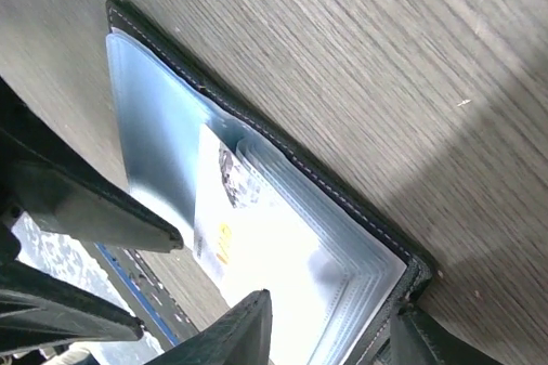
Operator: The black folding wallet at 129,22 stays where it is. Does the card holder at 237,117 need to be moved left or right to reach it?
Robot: left
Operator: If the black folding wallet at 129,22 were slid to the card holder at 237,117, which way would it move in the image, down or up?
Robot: down
